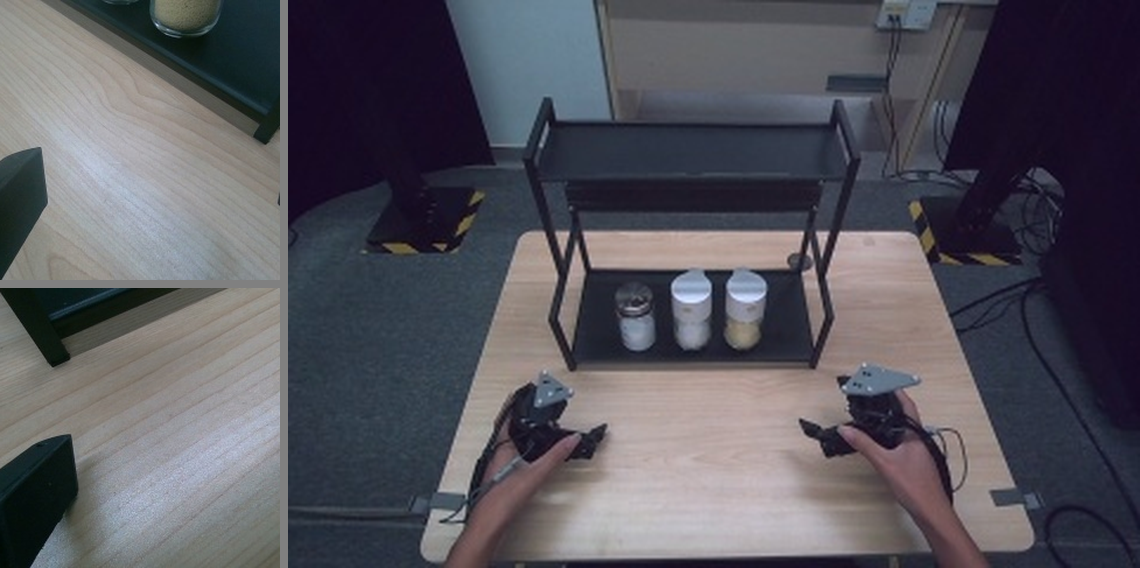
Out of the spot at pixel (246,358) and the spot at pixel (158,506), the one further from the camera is the spot at pixel (246,358).
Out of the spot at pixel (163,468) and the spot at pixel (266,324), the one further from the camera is the spot at pixel (266,324).
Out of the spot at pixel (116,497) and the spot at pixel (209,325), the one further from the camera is the spot at pixel (209,325).
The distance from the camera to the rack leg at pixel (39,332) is 0.111 meters.
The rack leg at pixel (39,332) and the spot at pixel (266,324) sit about 0.110 meters from each other.
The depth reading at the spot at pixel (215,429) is 0.103 meters.
